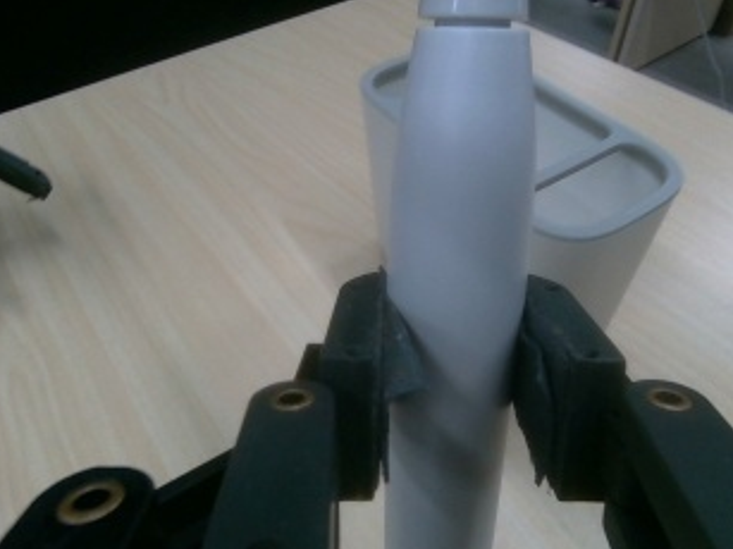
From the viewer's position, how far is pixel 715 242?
32.1cm

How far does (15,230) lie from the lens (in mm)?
369

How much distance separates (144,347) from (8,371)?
0.072 metres

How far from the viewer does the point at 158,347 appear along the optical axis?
11.67 inches

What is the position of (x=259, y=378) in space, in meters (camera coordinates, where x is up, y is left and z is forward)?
(-0.055, 0.056, 0.278)

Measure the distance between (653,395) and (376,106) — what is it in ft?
0.654

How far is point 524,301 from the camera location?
0.090 m

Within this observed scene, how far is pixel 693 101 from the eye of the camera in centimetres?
42.9

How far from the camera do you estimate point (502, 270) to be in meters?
0.082

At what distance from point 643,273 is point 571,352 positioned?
0.275 m

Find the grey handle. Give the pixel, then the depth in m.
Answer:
(462, 220), 0.079 m

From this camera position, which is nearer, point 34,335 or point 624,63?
point 34,335

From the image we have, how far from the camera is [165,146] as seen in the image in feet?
1.398

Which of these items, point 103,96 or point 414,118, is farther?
point 103,96

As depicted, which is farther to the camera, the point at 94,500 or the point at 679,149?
the point at 679,149

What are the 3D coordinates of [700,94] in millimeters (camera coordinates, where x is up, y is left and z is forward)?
(560, -1037, 1539)

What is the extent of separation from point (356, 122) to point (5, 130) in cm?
29.7

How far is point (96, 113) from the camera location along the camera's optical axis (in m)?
0.465
